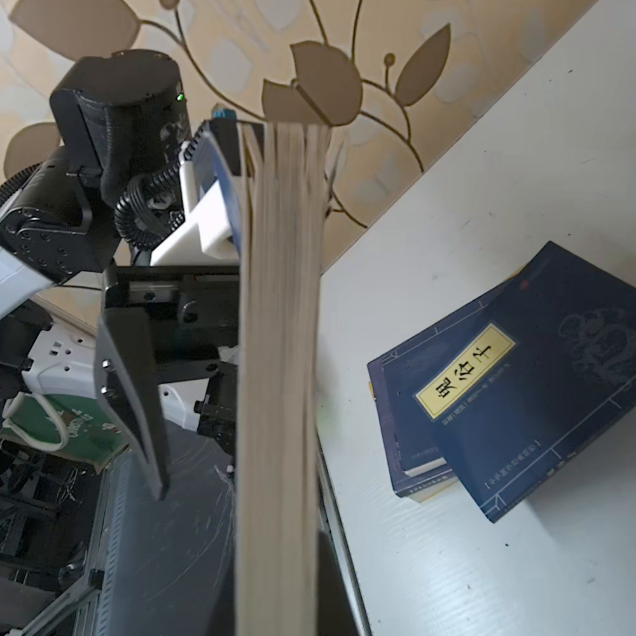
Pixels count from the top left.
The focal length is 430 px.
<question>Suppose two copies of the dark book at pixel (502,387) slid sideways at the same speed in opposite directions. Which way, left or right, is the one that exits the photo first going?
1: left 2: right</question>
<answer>2: right</answer>
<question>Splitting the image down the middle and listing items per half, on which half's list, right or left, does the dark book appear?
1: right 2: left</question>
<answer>1: right</answer>
